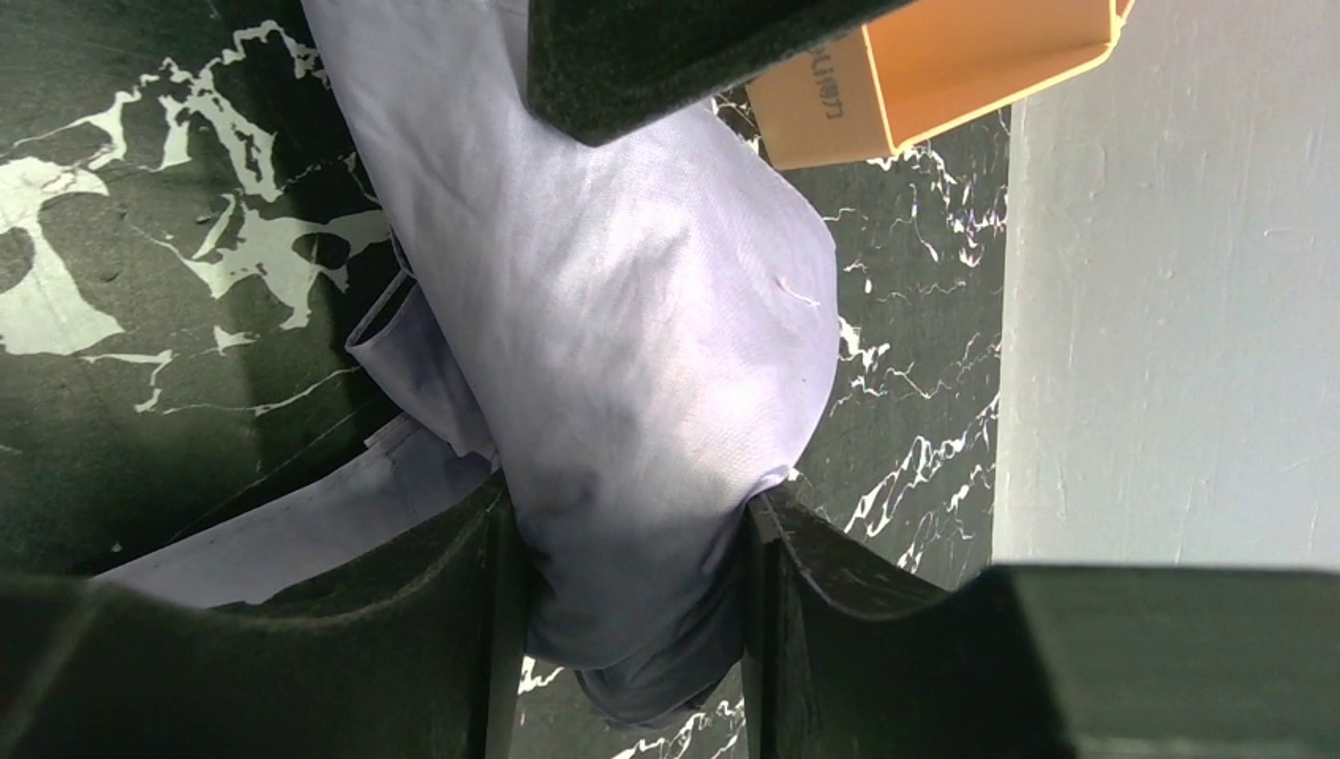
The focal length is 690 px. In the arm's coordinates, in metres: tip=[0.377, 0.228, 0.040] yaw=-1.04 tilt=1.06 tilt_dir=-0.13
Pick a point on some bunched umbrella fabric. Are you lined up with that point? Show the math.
Bunched umbrella fabric: at (631, 315)
Going straight down, the gripper lands at: (547, 449)
Error right in the picture ≈ -0.031 m (as if seen from straight overhead; perspective puts the point's pixel right of the landing spot)
Error up in the picture ≈ 0.033 m
Picture right, in the arm's axes = (cos(yaw), sin(yaw)) = (cos(-1.04), sin(-1.04)) = (0.506, -0.862)
Picture up, in the arm's axes = (-sin(yaw), cos(yaw)) = (0.862, 0.506)
Move = error right × picture right + error up × picture up = -0.031 × (0.506, -0.862) + 0.033 × (0.862, 0.506) = (0.013, 0.043) m
Target = tip + move = (0.377, 0.228) + (0.013, 0.043) = (0.390, 0.271) m
Distance to move = √(0.013² + 0.043²) = 0.045 m
Lined up (within 0.02 m)? 0.045 ≥ 0.02, so no
